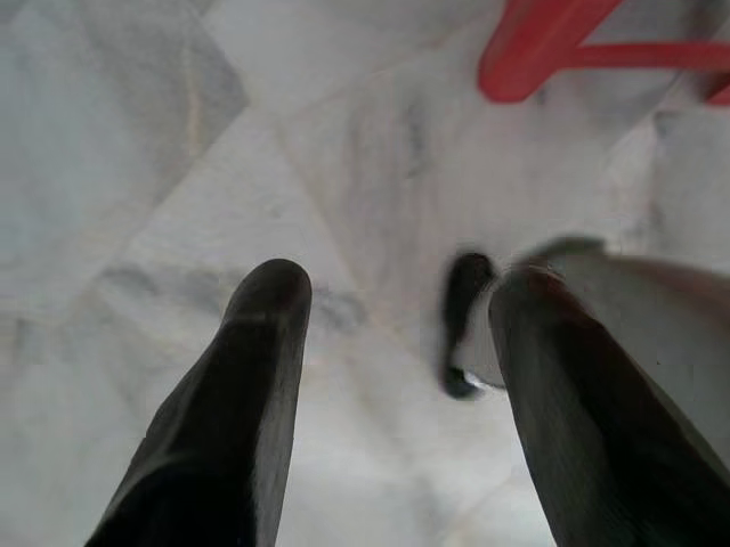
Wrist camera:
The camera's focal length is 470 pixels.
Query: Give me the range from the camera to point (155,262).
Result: About 26.5 in
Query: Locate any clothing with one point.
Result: I can't find the clothing in this picture.
